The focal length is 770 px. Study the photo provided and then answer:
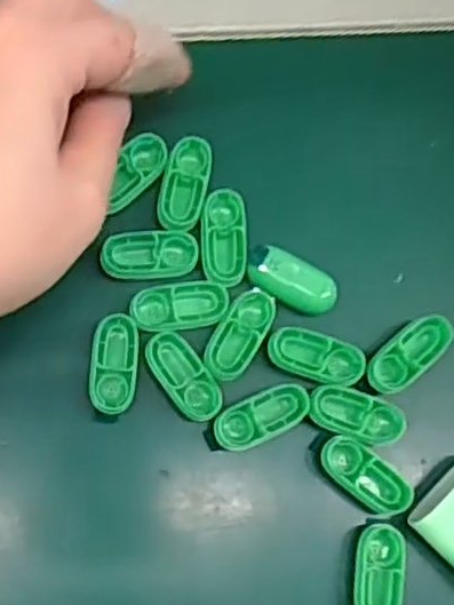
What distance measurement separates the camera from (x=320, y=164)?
1.030ft

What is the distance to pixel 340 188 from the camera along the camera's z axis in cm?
31.2

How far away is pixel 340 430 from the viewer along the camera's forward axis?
0.276m

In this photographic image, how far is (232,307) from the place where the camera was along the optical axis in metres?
0.278

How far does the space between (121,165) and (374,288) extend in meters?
0.103

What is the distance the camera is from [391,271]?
0.305m

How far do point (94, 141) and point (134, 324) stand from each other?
66mm

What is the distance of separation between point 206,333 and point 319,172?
80 mm

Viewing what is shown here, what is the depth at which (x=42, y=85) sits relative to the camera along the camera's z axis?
0.200 metres

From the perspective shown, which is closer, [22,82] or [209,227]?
[22,82]

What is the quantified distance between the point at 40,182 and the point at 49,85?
24 millimetres

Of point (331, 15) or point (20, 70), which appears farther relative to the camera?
point (331, 15)

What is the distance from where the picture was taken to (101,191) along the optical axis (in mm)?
223

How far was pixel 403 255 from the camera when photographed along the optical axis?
0.308m

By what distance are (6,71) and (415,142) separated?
0.173 m

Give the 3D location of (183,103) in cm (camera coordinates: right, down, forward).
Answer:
(-1.8, -7.4, 31.1)

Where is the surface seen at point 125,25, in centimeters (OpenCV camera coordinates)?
(-3.1, -7.8, 23.4)

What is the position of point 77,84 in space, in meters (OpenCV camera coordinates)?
(-0.041, -0.058, 0.213)

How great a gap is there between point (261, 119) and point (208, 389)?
112 millimetres

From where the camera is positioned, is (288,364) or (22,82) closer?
(22,82)

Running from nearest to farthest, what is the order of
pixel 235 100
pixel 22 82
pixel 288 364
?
pixel 22 82 < pixel 288 364 < pixel 235 100

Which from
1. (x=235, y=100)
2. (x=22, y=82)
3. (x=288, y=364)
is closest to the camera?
(x=22, y=82)

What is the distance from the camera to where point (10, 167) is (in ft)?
0.641
